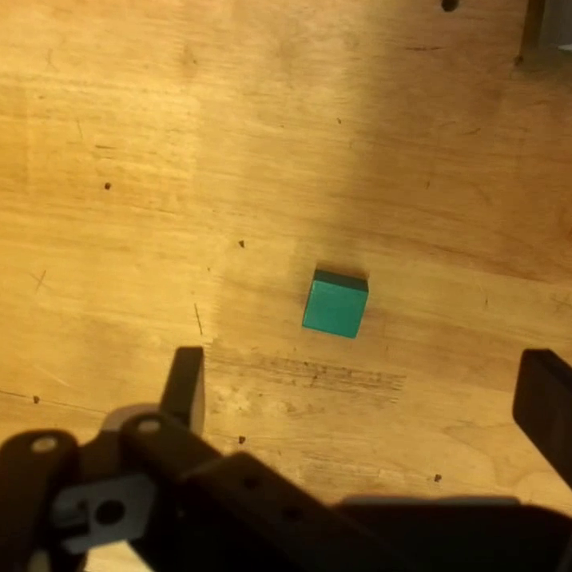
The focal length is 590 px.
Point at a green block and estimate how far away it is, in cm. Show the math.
Position in the image: (336, 306)
Endpoints: (329, 333), (343, 274)
Apparent size = sqrt((343 - 329)**2 + (333 - 274)**2) = 61 px
Physical size ~ 3.7 cm
Depth = focal length * physical size / apparent size = 590 * 3.7 / 61 = 35.8 cm
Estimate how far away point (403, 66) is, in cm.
33.0
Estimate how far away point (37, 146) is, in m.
0.37
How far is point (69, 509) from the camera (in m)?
0.11
